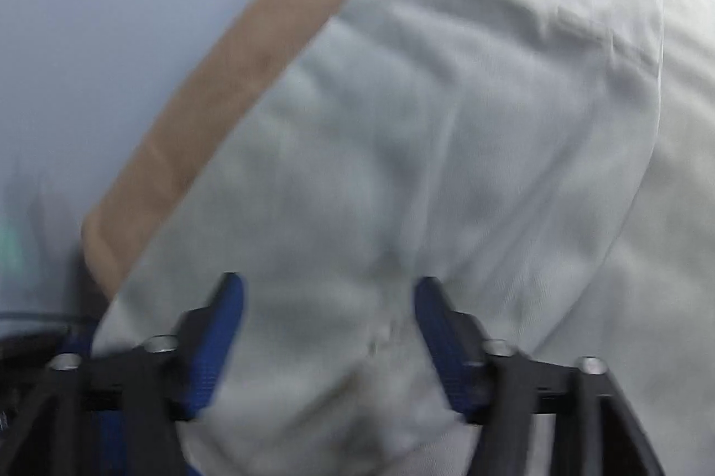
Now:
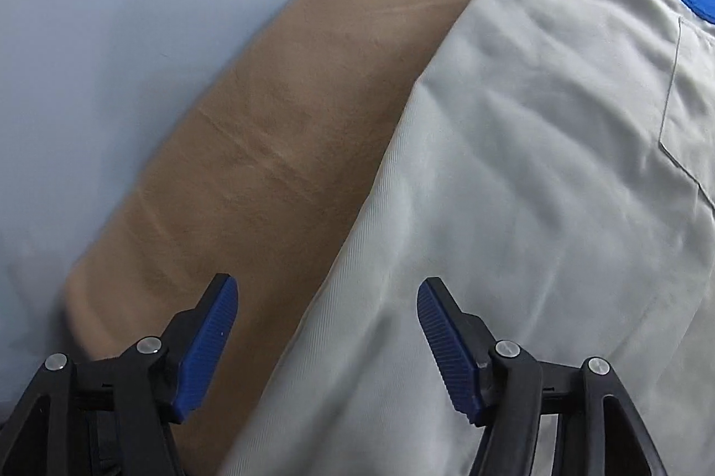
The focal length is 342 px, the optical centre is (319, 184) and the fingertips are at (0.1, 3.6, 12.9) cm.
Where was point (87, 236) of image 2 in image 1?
[105, 186]
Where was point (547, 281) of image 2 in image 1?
[448, 122]
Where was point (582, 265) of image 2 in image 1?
[487, 113]
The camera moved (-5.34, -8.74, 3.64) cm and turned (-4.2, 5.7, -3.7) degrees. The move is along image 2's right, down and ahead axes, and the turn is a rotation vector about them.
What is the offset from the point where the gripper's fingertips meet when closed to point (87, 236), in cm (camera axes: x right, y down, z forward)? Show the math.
Match in image 1: (105, 186)
Lens distortion: too large to triangulate
Estimated depth ≈ 26.8 cm
Right of the camera ≈ -22.1 cm
Down from the camera ≈ 4.9 cm
Offset = (right, down, depth) − fingertips = (-22.1, 4.9, 26.8) − (0.1, 3.6, 12.9) = (-22.2, 1.3, 13.9) cm
Between the fingers? no
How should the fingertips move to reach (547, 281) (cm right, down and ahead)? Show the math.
Match in image 1: (448, 122)
Lens distortion: too large to triangulate
Estimated depth ≈ 14.2 cm
Right of the camera ≈ 11.7 cm
Down from the camera ≈ 5.0 cm
Offset = (right, down, depth) − fingertips = (11.7, 5.0, 14.2) − (0.1, 3.6, 12.9) = (11.6, 1.4, 1.3) cm
Between the fingers? no
